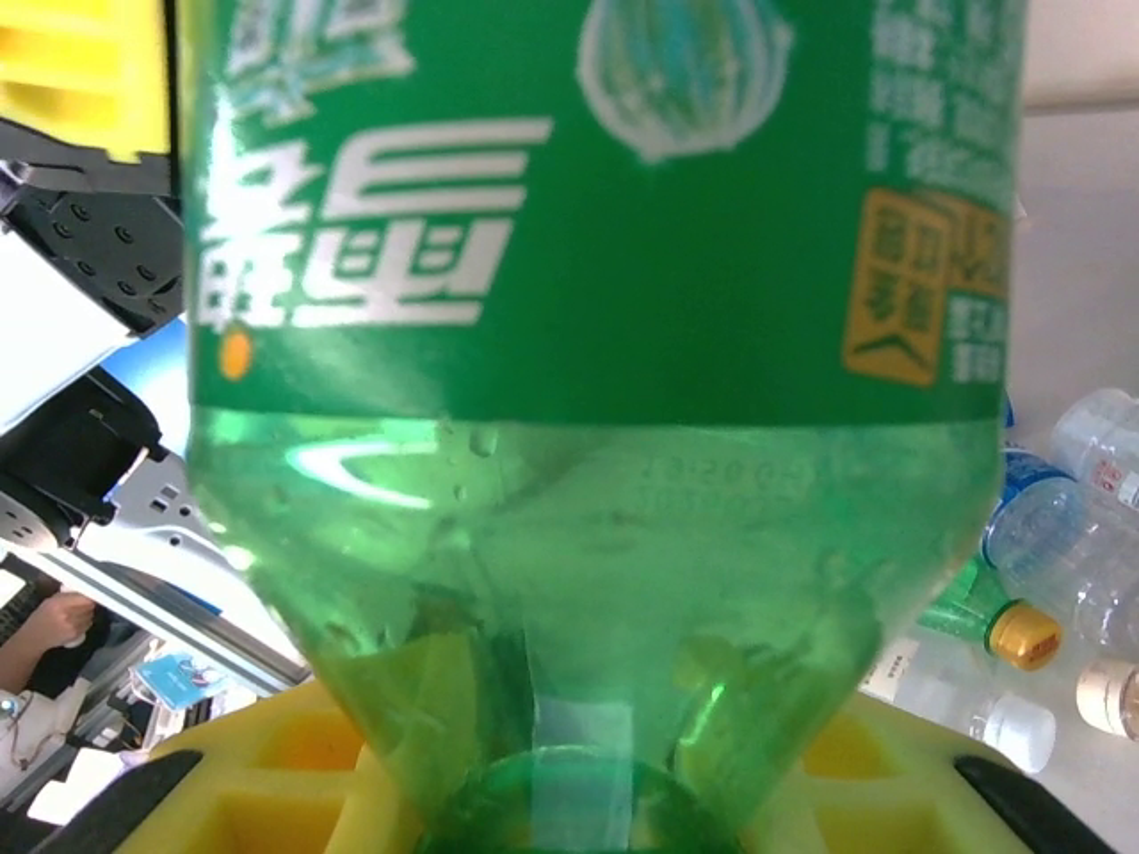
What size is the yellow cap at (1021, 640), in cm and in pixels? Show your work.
True span ≈ 2.8 cm
Edges: (1010, 662), (1038, 611)
Span in the image = √((1038 − 1010)² + (662 − 611)²) = 58 px
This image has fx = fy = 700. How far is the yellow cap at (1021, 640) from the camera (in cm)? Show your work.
Distance from the camera = focal length × true span / span in the image = 700 × 2.8 / 58 = 33.8 cm
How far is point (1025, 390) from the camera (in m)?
0.473
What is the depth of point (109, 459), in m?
0.396
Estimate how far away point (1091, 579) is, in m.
0.317
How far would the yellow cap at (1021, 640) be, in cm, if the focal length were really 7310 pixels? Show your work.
Distance from the camera = focal length × true span / span in the image = 7310 × 2.8 / 58 = 352.9 cm
